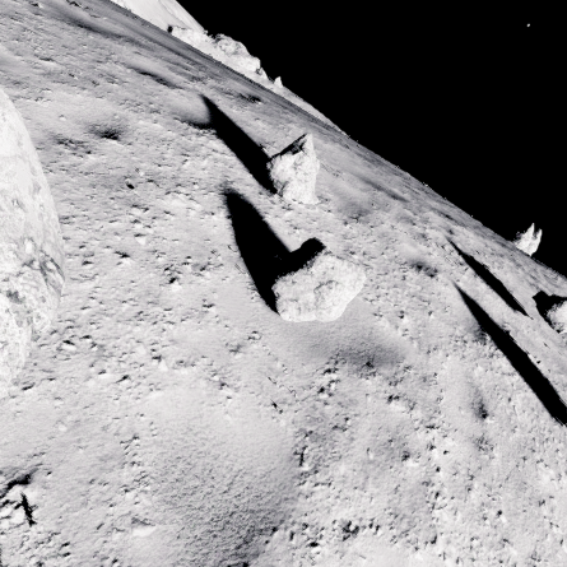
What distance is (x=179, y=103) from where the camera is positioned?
475 centimetres

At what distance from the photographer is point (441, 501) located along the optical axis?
2.80 m

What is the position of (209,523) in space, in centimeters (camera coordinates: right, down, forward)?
(-35, 114, 192)

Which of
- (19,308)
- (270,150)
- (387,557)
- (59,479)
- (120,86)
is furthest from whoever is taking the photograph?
(270,150)

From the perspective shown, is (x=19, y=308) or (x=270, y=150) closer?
(x=19, y=308)

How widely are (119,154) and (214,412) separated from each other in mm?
2229

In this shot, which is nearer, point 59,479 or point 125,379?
point 59,479

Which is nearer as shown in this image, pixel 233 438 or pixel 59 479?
pixel 59 479

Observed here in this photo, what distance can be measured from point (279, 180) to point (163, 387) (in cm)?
251

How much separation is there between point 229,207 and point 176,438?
7.16 feet

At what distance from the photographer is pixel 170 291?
2696mm

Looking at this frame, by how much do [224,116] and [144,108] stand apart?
142 cm

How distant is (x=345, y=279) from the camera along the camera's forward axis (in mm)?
2988

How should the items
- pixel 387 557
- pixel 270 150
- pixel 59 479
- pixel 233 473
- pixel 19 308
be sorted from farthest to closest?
pixel 270 150, pixel 387 557, pixel 233 473, pixel 19 308, pixel 59 479

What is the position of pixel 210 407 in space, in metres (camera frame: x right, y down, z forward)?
(-0.41, 0.70, 2.31)

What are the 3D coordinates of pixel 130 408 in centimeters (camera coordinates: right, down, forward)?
(-77, 63, 207)

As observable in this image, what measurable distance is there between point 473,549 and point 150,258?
116 inches

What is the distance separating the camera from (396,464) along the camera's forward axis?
9.15 feet

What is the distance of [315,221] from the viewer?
448 cm

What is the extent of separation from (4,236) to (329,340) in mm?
2220

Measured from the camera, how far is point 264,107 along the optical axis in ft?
22.5

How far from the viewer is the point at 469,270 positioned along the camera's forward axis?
6405mm

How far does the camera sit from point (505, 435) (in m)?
3.76
